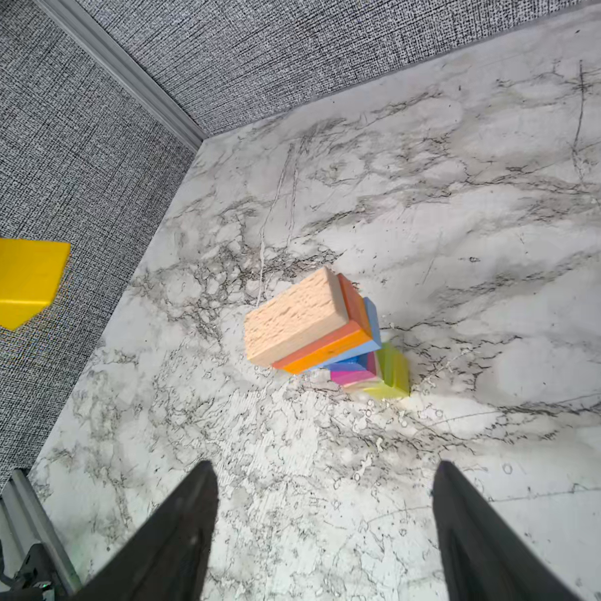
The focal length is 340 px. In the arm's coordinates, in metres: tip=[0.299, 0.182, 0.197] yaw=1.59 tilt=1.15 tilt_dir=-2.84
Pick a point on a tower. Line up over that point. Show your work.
Tower: at (327, 338)
Spot straight below the gripper: (469, 508)
Error right in the picture ≈ -0.028 m
Error up in the picture ≈ 0.070 m
Picture right, in the arm's axes = (cos(yaw), sin(yaw)) = (cos(1.59), sin(1.59)) = (-0.019, 1.000)
Picture up, in the arm's axes = (-sin(yaw), cos(yaw)) = (-1.000, -0.019)
Move = error right · picture right + error up · picture up = -0.028 · (-0.019, 1.000) + 0.070 · (-1.000, -0.019) = (-0.069, -0.029) m
New position = tip + move = (0.299, 0.182) + (-0.069, -0.029) = (0.230, 0.153) m
Distance to move = √((-0.069)² + (-0.029)²) = 0.075 m
Lined up to begin with (within 0.02 m)? 0.075 ≥ 0.02, so no
